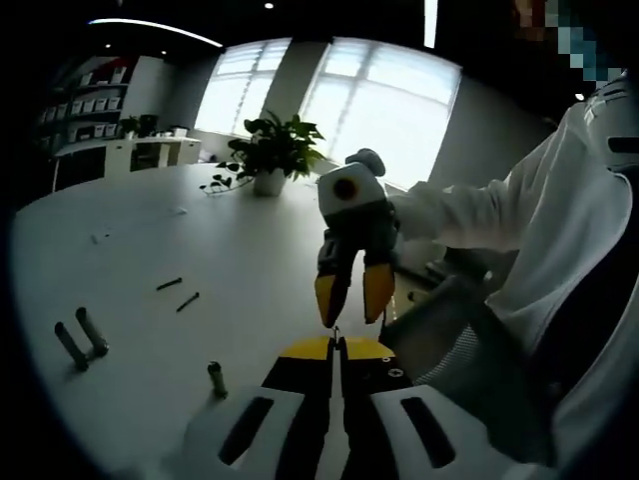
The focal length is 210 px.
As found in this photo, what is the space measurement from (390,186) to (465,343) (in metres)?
2.269

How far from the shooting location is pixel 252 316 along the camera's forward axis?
0.290 m

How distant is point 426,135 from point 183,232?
246.0 centimetres

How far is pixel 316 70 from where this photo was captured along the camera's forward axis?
2.059 m

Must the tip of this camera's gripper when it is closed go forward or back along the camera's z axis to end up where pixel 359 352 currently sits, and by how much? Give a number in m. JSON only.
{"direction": "back", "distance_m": 0.024}

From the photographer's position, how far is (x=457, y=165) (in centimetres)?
196.0

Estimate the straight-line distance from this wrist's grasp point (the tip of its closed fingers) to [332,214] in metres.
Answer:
0.149

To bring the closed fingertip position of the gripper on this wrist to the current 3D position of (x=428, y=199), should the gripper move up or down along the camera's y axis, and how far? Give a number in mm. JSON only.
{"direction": "up", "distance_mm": 128}

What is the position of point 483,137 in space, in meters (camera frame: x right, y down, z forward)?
(1.717, -1.220, 1.735)

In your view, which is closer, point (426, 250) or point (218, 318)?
point (218, 318)

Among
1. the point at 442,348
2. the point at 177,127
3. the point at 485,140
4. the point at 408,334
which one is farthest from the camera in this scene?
the point at 177,127

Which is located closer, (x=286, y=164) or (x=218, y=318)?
(x=218, y=318)

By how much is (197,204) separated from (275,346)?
1.719ft

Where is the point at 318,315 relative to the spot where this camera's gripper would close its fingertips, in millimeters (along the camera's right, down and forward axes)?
(-29, 61, 227)

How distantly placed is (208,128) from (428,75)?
11.730ft

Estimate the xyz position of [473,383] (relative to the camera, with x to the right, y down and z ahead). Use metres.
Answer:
(0.160, 0.158, 0.162)

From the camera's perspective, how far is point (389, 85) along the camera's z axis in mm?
1938

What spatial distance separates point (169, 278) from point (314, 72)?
2.910m

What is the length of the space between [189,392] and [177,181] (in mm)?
825

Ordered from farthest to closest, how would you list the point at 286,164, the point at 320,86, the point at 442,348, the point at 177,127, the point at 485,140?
the point at 177,127, the point at 320,86, the point at 485,140, the point at 286,164, the point at 442,348

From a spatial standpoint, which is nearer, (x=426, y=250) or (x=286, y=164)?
(x=286, y=164)

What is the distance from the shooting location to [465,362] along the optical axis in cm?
19.4

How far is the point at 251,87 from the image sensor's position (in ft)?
8.059

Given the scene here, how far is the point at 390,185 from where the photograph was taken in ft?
7.494

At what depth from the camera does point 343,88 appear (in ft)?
6.911

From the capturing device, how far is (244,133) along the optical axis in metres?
2.719

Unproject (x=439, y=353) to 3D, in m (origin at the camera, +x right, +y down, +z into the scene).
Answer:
(0.153, 0.156, 0.247)
